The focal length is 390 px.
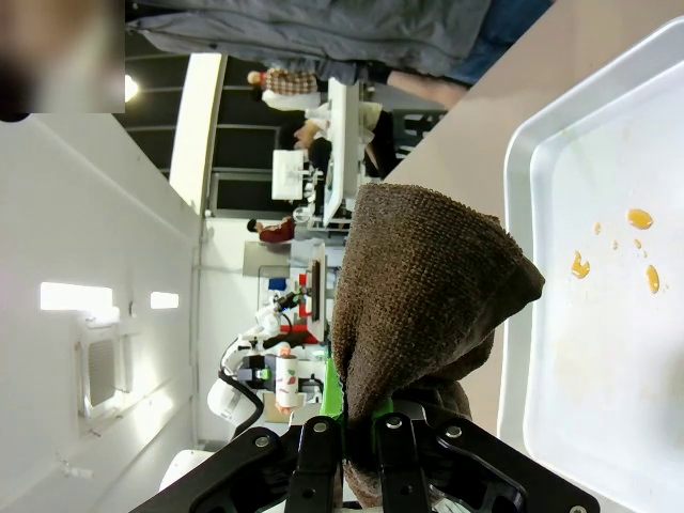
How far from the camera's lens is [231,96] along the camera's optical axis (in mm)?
5798

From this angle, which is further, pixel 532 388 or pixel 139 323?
pixel 139 323

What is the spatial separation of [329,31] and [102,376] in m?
2.927

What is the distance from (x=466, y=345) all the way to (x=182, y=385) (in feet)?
17.206

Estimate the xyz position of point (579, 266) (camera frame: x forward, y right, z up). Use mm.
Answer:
(304, 212, -3)

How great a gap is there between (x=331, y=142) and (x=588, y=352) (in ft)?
6.573

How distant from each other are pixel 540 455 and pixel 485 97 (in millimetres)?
446

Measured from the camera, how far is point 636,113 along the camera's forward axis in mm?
226

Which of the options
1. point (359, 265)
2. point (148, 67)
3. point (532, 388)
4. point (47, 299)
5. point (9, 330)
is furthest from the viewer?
point (148, 67)

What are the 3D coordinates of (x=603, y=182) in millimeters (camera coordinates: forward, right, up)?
(273, 220, 69)

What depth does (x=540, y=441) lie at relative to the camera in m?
0.327

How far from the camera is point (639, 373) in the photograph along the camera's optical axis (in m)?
0.222

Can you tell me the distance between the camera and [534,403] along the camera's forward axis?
346 millimetres

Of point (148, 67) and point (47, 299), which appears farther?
point (148, 67)

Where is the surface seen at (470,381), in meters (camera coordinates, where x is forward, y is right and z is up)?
(0.503, 0.177, -0.162)

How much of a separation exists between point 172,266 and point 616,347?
4.874 metres

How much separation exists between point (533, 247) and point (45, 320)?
2447 millimetres

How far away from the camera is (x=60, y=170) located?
6.377ft

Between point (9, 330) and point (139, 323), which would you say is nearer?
point (9, 330)

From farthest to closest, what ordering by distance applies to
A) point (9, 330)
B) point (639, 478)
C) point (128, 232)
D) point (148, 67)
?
point (148, 67), point (128, 232), point (9, 330), point (639, 478)

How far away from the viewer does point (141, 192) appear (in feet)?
11.308

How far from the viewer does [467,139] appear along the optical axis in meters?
0.539

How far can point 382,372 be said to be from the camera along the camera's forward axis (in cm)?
10.9
